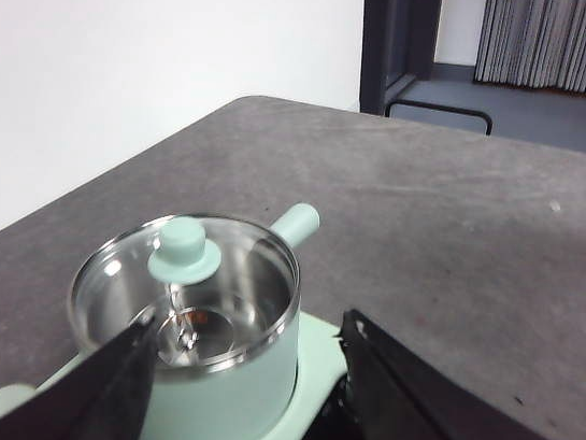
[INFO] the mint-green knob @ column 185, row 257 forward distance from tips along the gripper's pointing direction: 18.0 cm
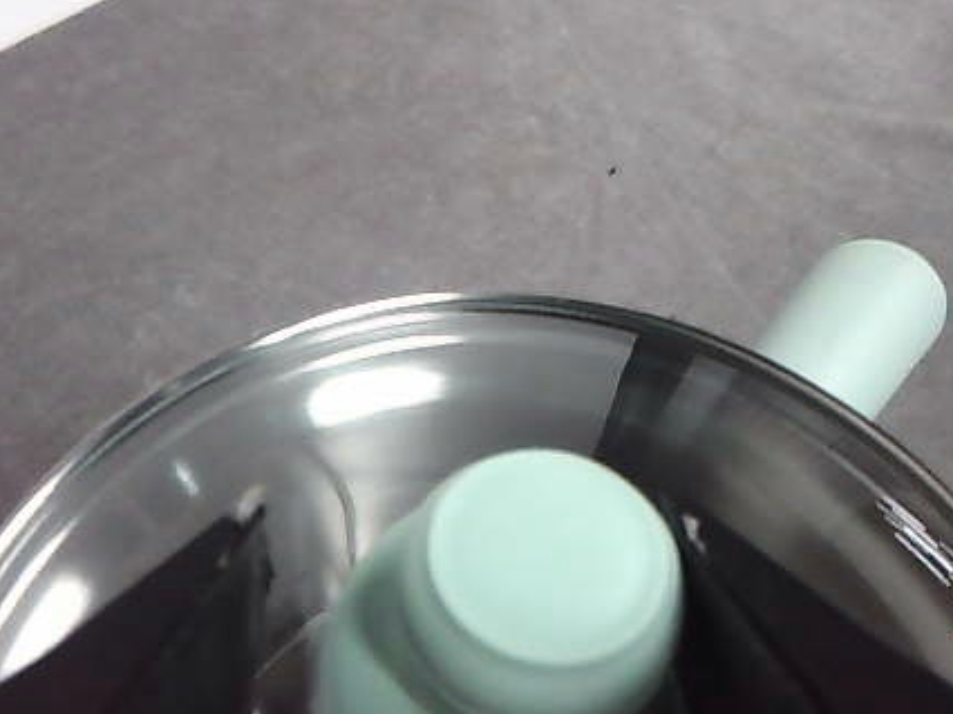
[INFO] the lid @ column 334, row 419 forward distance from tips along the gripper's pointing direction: 5.8 cm
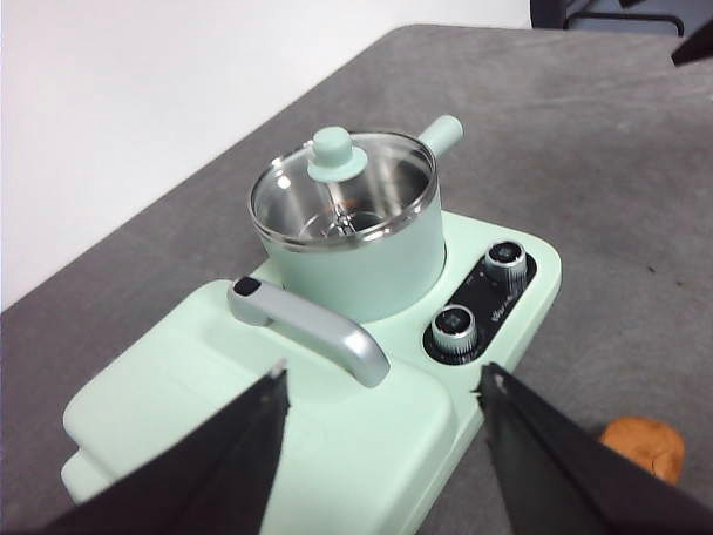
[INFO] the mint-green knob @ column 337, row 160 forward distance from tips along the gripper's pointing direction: 30.8 cm
